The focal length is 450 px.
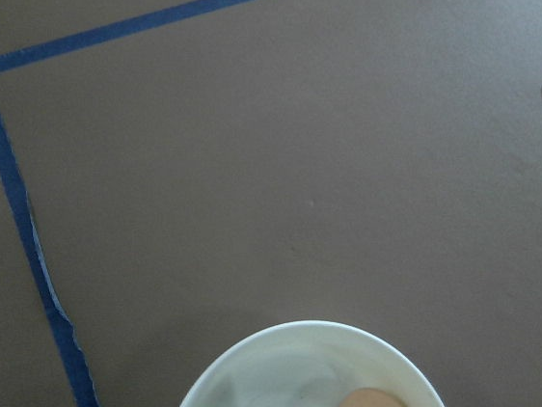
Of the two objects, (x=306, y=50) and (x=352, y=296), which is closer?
(x=352, y=296)

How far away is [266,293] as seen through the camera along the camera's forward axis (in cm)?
23.0

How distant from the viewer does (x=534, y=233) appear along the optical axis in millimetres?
262

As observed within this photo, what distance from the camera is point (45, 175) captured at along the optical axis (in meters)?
0.23

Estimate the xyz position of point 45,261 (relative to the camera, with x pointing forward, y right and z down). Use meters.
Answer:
(0.217, -0.110, 0.029)

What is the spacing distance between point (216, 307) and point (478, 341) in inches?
5.54

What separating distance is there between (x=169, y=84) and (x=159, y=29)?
3.6cm

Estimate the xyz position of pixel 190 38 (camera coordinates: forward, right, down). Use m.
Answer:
(0.261, -0.047, -0.096)

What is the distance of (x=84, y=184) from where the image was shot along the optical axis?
23.0 cm

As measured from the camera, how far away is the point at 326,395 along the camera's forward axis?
0.22m

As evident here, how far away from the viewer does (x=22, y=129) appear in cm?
23.2

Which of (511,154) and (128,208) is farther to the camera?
(511,154)

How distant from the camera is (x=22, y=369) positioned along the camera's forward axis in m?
0.20

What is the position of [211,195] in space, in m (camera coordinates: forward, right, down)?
(0.239, -0.032, -0.004)

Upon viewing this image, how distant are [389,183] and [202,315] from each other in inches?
4.97

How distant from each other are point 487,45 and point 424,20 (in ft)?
0.14

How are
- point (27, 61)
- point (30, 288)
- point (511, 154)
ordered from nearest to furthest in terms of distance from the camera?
1. point (30, 288)
2. point (27, 61)
3. point (511, 154)

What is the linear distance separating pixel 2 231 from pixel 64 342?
63 millimetres

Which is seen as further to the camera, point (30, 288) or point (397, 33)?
point (397, 33)

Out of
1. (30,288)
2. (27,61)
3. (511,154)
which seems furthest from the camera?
(511,154)

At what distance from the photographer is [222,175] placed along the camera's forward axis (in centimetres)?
24.2

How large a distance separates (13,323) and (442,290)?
217 millimetres

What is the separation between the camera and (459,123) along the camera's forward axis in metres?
0.27
